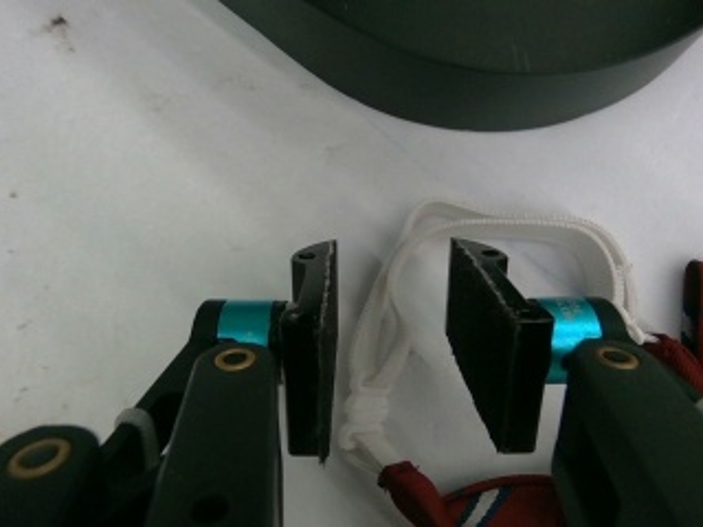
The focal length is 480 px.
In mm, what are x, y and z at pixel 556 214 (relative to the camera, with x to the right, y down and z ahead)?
(54, -13, 126)

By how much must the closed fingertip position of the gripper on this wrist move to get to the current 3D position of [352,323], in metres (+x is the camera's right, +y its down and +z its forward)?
(-0.007, 0.009, 0.008)

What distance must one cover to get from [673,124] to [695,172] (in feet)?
0.047

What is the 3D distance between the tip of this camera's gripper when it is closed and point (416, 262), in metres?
0.016

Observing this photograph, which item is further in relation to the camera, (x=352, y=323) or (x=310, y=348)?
(x=352, y=323)

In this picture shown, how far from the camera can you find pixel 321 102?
0.430ft

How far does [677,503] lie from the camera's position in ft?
0.152

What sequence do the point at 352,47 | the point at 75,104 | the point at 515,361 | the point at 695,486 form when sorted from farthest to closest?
the point at 75,104, the point at 352,47, the point at 515,361, the point at 695,486

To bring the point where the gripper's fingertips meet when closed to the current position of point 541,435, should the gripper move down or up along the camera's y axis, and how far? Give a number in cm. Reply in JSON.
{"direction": "down", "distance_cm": 3.5}

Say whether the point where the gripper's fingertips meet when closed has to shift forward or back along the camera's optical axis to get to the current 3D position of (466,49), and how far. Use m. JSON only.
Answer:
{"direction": "forward", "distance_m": 0.020}

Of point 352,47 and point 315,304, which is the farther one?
point 352,47

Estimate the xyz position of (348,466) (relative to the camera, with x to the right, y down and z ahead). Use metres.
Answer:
(-0.001, 0.049, 0.115)

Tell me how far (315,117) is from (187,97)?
0.118 ft

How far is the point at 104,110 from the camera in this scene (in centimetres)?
13.1

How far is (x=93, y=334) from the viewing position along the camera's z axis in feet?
0.393

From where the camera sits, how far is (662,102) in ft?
0.431

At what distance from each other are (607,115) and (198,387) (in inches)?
4.98

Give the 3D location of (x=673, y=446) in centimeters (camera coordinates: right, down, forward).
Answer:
(3.5, 2.0, 5.3)

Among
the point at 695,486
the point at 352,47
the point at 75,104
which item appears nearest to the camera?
the point at 695,486

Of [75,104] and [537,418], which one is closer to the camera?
[537,418]

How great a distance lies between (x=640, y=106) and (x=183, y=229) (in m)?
0.128

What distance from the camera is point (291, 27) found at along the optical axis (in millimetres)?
116

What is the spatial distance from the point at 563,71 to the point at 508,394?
71mm

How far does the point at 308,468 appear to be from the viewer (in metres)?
0.115

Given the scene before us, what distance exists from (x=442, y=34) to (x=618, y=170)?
6.1 centimetres

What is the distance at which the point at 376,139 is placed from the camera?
12.9cm

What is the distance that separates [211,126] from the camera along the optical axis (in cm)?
13.0
